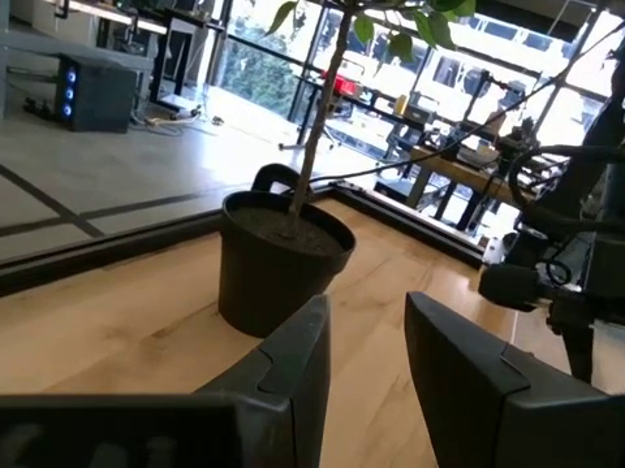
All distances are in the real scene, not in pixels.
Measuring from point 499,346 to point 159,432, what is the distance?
59mm

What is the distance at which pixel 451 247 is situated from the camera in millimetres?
745

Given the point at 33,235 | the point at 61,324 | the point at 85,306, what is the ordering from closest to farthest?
the point at 61,324, the point at 85,306, the point at 33,235

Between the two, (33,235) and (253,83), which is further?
(253,83)

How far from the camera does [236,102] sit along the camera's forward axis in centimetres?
501.0

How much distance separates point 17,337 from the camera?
0.292 meters

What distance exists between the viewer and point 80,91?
3090 mm

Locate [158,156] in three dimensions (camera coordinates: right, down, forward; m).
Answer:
(-1.178, -0.592, 3.273)

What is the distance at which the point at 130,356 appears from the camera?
307mm

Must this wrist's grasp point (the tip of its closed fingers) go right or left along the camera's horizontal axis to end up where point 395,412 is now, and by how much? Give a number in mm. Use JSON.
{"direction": "right", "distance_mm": 54}

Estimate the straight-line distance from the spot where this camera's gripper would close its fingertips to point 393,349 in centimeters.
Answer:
33.7

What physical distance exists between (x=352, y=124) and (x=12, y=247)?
9.526 ft

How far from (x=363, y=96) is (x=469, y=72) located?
3.039 ft

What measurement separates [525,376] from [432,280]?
0.574 meters

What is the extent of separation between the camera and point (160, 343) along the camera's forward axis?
12.93 inches

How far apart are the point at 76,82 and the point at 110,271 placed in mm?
3246

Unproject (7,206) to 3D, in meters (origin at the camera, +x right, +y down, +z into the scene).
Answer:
(-1.406, -0.128, 1.979)

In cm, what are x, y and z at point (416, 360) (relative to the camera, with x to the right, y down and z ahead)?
(2.3, 2.9, 9.4)

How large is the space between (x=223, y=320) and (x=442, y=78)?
3755 mm

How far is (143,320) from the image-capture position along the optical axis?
13.59 inches

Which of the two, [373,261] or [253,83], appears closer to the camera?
[373,261]

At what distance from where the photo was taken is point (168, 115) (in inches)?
173.12

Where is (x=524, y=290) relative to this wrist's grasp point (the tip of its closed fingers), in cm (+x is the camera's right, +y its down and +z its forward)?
(13.8, 2.0, 18.6)

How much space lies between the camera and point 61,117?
10.498 feet

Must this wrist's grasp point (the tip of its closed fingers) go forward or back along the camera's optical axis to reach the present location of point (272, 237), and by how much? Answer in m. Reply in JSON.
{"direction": "forward", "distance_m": 0.256}

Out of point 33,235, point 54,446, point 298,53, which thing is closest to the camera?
point 54,446

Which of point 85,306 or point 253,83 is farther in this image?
point 253,83
